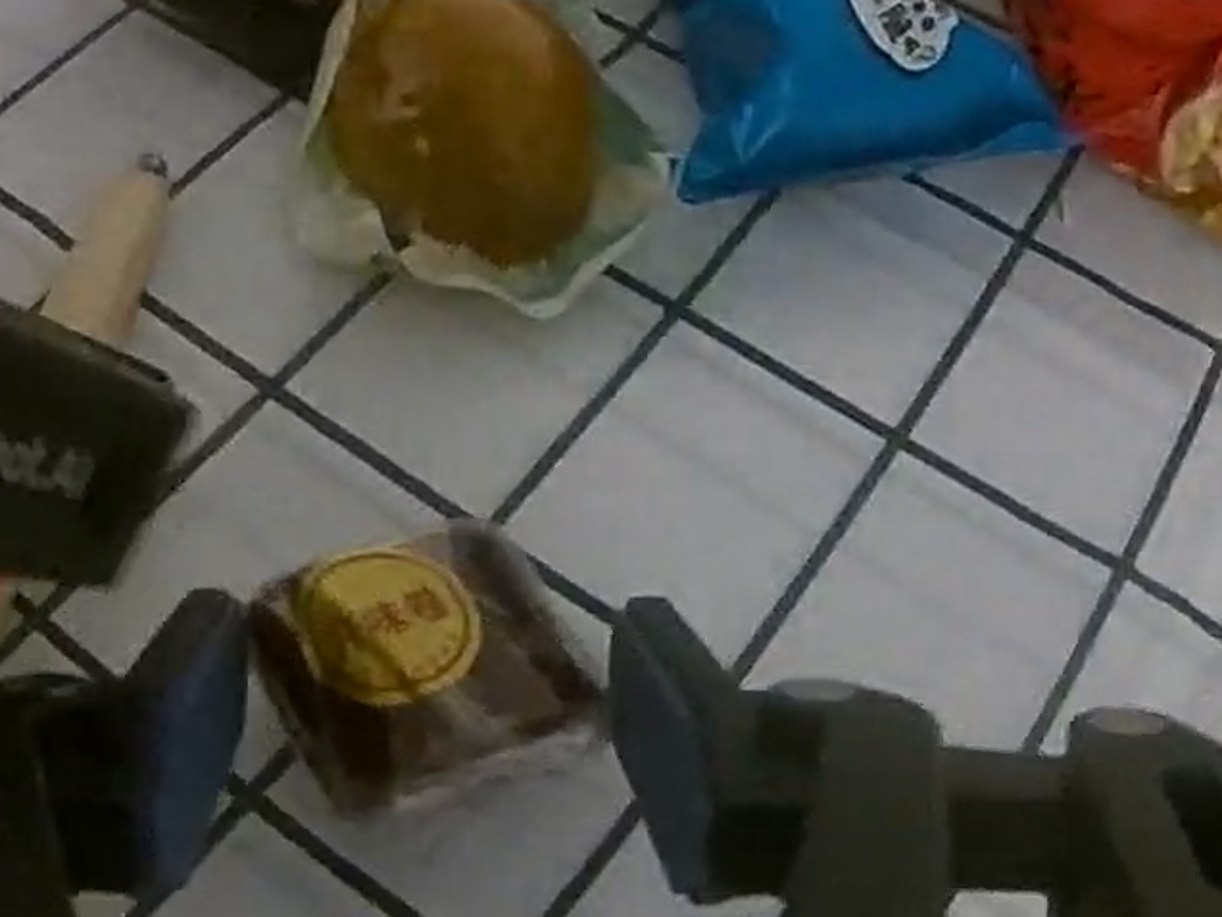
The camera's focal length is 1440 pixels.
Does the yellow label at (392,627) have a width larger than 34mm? No
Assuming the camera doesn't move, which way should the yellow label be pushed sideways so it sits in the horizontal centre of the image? right
